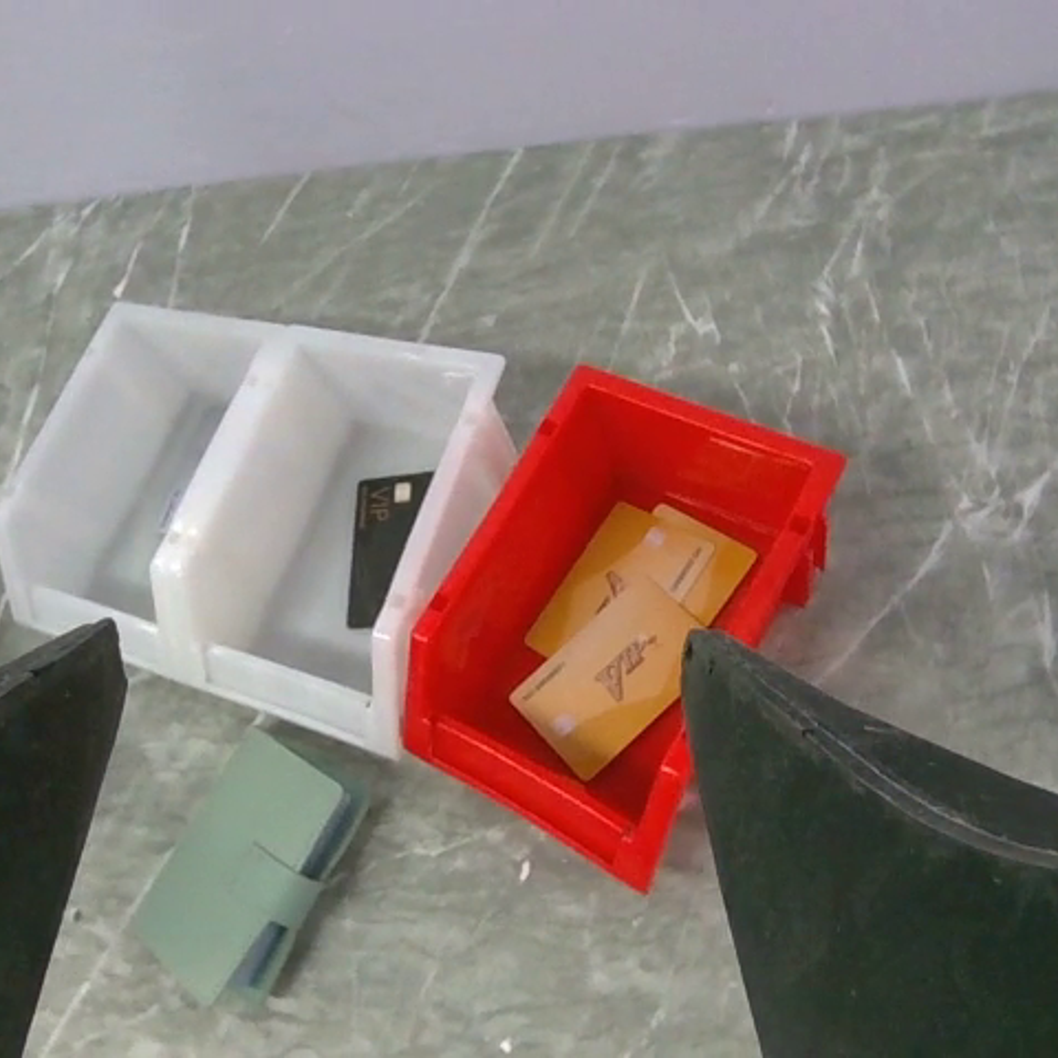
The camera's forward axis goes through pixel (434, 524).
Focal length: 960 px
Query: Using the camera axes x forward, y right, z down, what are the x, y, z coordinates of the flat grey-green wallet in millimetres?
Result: (415, -78, 151)
